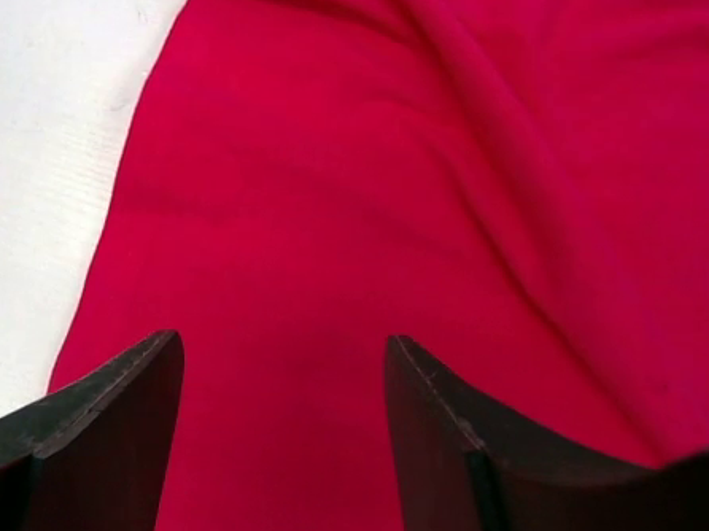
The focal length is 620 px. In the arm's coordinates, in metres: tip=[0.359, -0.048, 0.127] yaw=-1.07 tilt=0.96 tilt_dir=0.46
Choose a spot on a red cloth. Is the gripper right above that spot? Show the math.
Red cloth: pixel (493, 134)
Where the gripper would land: (275, 336)
Gap right in the image ≈ 0.085 m
Gap up in the image ≈ 0.080 m
Image right, in the arm's axes = (cos(yaw), sin(yaw)) = (cos(-1.07), sin(-1.07)) = (0.480, -0.877)
Image up, in the arm's axes = (-sin(yaw), cos(yaw)) = (0.877, 0.480)
Move = gap right × image right + gap up × image up = 0.085 × (0.480, -0.877) + 0.080 × (0.877, 0.480) = (0.111, -0.036) m
Goal = tip + move = (0.359, -0.048) + (0.111, -0.036) = (0.470, -0.084) m
Distance to move = √(0.111² + (-0.036)²) = 0.117 m
Lined up (within 0.02 m)? 0.117 ≥ 0.02, so no
